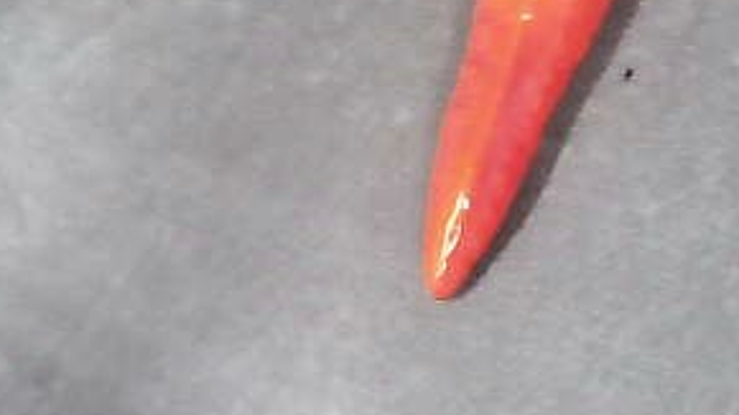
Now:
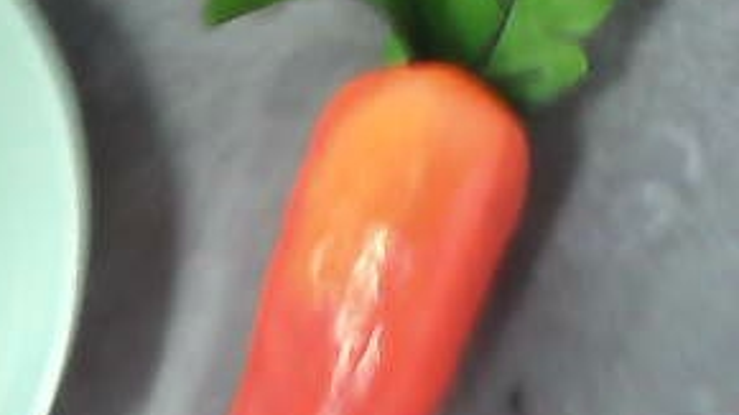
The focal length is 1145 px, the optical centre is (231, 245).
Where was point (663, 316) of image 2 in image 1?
[716, 17]
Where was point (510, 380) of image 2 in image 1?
[626, 62]
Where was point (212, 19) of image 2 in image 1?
out of view
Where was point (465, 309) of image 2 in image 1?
[592, 7]
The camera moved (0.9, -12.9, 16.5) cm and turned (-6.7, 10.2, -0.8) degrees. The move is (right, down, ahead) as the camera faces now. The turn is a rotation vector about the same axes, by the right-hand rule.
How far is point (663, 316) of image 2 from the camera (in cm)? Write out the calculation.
In image 1: (716, 17)
Lens distortion: small
Corrected for the turn = (716, 17) rotated by (6.7, -10.2, 0.8) degrees = (504, -104)
Parallax in y = -104 - 316 = -420 px
Pixels from centre = -104 - 245 = -349 px
Depth = (focal length * move down - pixels from centre * move ahead) / parallax = (1145 * (-12.9) - (-349) * 16.5) / (-420) = (-14770.5 - (-5758.5)) / (-420) = -9012 / (-420) = 21.5 cm
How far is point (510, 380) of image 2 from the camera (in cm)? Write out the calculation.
In image 1: (626, 62)
Lens distortion: small
Corrected for the turn = (626, 62) rotated by (6.7, -10.2, 0.8) degrees = (419, -63)
Parallax in y = -63 - 380 = -443 px
Pixels from centre = -63 - 245 = -308 px
Depth = (focal length * move down - pixels from centre * move ahead) / parallax = (1145 * (-12.9) - (-308) * 16.5) / (-443) = (-14770.5 - (-5082)) / (-443) = -9688.5 / (-443) = 21.9 cm
